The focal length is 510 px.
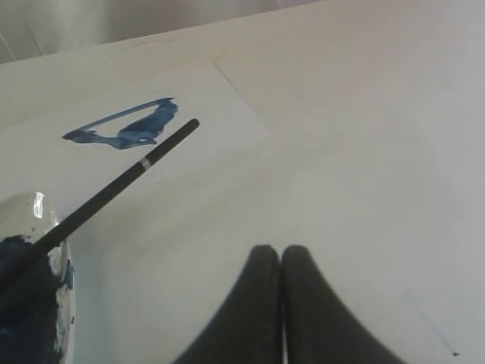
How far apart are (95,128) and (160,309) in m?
0.265

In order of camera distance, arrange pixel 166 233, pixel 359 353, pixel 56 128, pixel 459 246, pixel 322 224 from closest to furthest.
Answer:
pixel 359 353 → pixel 459 246 → pixel 322 224 → pixel 166 233 → pixel 56 128

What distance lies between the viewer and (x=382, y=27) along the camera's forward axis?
565 millimetres

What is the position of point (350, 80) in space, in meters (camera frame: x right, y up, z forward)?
(0.107, 0.100, 0.491)

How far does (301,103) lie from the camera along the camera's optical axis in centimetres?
48.0

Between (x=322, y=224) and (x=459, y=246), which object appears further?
(x=322, y=224)

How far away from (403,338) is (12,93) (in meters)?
0.575

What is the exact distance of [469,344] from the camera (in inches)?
10.33

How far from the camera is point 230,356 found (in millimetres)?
77

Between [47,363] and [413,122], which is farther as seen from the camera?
[413,122]

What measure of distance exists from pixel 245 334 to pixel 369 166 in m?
0.321

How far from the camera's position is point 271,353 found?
0.284ft

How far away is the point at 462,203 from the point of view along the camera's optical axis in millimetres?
335

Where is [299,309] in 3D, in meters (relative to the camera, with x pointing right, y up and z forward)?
(0.010, -0.022, 0.090)

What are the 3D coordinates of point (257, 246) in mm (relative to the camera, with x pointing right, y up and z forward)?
(10, -44, 352)

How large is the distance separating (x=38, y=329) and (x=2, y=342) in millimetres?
23

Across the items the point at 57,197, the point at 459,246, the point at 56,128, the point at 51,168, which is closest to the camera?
the point at 459,246

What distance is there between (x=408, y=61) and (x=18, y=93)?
478 mm

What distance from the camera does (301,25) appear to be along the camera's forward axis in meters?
0.623

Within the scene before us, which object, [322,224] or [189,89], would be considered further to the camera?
[189,89]

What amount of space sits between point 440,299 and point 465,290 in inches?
0.58

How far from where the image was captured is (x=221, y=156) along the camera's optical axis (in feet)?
1.457

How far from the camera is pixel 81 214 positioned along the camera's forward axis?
0.370 meters
